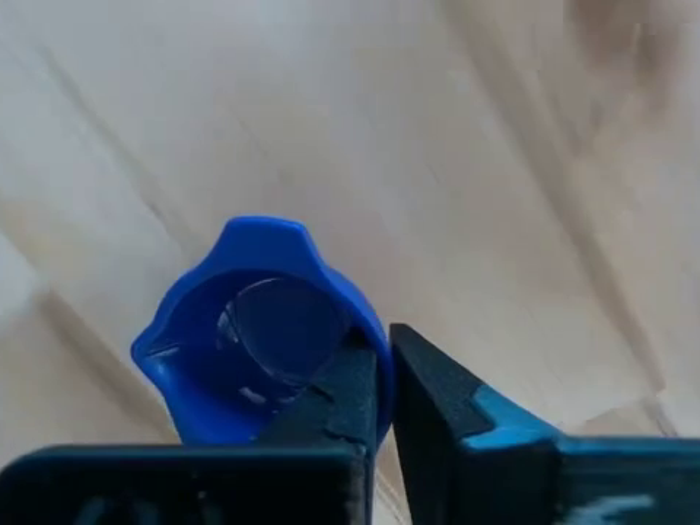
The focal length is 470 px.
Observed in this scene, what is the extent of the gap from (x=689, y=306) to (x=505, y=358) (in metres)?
0.05

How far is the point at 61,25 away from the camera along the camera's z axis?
0.339 feet

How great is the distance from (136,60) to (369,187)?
0.06m

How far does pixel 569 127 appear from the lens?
0.361ft

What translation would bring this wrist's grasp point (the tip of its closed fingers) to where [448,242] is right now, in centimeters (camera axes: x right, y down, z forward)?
(1.7, -2.4, 1.2)

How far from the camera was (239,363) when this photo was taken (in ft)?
0.38

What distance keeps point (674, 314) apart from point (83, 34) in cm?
16.2

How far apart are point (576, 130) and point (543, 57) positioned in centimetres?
1.9

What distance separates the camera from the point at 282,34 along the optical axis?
0.10 m

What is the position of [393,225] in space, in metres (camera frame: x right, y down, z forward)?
(0.011, -0.009, 0.120)

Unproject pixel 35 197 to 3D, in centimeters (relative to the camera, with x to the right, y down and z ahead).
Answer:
(-8.1, -1.7, 11.9)

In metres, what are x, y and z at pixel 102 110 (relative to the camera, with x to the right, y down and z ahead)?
(-0.059, -0.036, 0.110)

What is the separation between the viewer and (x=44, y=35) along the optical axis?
0.342 ft

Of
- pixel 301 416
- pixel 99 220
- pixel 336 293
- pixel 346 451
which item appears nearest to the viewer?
pixel 346 451

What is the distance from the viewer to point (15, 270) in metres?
0.13

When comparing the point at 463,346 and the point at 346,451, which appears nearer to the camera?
the point at 346,451

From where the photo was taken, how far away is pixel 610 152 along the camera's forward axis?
0.11m

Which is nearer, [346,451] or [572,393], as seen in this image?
[346,451]

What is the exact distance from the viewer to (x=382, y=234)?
0.12m

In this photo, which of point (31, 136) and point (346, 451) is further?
point (31, 136)

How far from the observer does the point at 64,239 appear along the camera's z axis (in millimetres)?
123

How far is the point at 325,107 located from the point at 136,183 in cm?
5.1

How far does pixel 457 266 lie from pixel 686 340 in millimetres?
68

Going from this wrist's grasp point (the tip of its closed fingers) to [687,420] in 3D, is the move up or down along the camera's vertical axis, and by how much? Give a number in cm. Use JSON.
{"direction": "down", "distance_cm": 2.8}

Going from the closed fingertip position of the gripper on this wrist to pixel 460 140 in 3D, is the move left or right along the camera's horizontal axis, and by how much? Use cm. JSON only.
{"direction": "right", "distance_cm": 1.8}

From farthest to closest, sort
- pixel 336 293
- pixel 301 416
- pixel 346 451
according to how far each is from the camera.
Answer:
pixel 336 293
pixel 301 416
pixel 346 451

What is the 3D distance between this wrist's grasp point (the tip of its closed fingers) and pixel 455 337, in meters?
0.03
